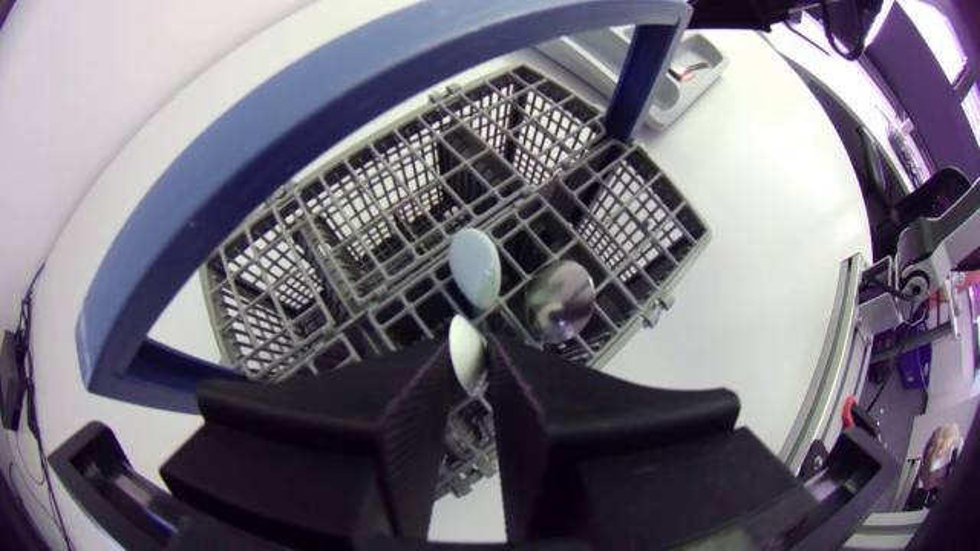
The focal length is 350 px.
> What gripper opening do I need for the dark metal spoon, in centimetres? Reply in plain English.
I'd put it at 2.5cm.
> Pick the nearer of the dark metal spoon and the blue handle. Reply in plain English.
Looks like the blue handle.
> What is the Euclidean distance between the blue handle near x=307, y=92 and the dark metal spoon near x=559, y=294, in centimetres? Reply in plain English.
Approximately 9.9cm.
